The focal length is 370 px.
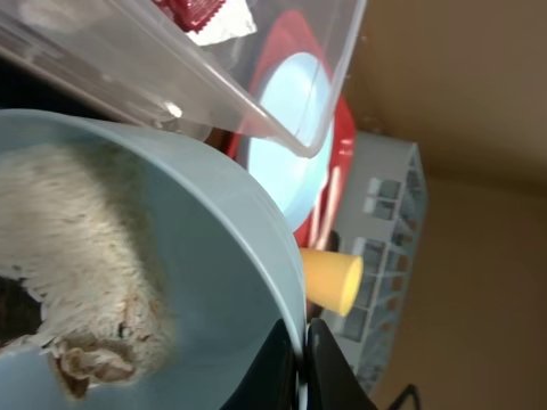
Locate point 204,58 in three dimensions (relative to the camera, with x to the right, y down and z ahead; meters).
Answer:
(-0.021, -0.046, 0.119)

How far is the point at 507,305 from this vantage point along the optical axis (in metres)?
0.935

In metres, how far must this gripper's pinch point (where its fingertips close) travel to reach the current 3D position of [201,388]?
0.073

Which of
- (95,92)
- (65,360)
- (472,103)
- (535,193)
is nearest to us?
(65,360)

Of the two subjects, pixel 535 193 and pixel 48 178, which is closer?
pixel 48 178

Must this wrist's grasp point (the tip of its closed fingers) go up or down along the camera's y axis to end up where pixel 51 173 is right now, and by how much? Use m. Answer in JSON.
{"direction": "up", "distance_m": 0.044}

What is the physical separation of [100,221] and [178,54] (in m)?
0.065

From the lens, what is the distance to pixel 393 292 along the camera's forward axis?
974 millimetres

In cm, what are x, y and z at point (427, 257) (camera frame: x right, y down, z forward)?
(44.8, 15.4, 103.7)

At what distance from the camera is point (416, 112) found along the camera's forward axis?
0.749 m

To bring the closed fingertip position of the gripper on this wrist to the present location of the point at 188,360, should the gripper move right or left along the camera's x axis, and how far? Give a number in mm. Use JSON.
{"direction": "left", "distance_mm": 41}

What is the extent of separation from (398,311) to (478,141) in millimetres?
513

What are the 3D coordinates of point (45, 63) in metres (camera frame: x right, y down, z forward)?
(-0.103, -0.065, 0.176)

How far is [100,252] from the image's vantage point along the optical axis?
0.464 ft

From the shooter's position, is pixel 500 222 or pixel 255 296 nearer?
pixel 255 296

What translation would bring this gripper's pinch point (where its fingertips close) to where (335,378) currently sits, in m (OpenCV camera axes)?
(0.004, -0.005, -0.033)

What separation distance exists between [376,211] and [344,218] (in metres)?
0.050

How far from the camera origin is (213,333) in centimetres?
14.7

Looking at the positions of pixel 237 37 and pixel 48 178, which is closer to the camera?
pixel 48 178

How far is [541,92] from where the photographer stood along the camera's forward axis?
1.827 feet

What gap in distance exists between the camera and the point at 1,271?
131 mm

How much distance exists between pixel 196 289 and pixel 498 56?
58.0cm

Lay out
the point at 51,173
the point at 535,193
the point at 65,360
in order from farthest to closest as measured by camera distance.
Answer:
the point at 535,193 > the point at 65,360 > the point at 51,173

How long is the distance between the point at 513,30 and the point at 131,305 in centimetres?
55.8

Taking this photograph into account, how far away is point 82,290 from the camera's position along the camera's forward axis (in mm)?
143

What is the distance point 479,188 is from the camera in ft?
3.307

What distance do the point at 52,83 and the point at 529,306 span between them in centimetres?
111.7
